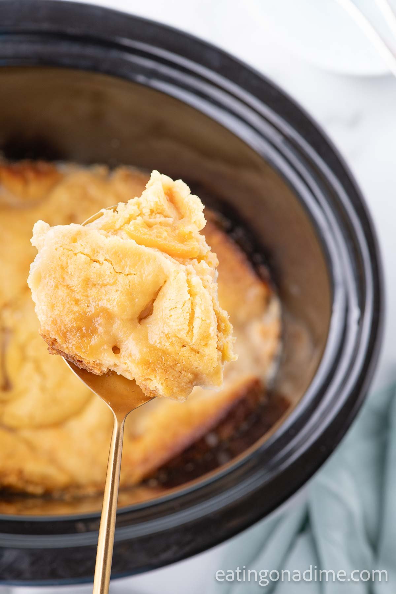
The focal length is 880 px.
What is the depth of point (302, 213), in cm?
42.3
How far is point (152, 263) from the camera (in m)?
0.313
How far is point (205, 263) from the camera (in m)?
0.326
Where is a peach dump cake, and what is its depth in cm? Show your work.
Location: (135, 292)
Edges: (79, 224), (211, 386)
Span in the image = sqrt((211 - 79)^2 + (386 - 224)^2) = 209 px
Physical span ≈ 7.5 cm
Depth = focal length * physical span / span in the image = 880 * 7.5 / 209 = 31.6 cm
